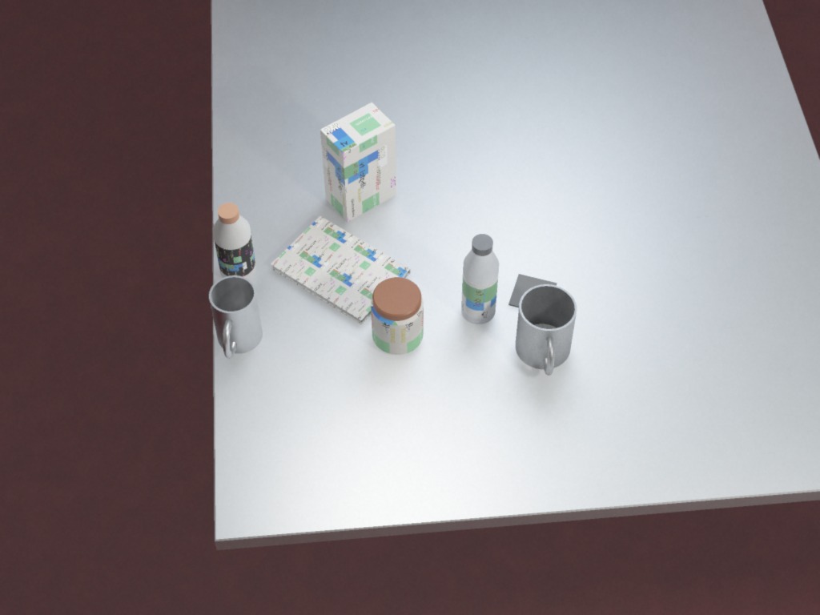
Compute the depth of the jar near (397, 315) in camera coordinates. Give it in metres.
1.92m
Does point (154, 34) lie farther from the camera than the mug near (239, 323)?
Yes
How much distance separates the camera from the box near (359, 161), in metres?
2.05m
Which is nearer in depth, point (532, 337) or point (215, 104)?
Point (532, 337)
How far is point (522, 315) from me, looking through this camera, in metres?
1.92m
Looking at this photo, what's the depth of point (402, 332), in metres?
1.95m
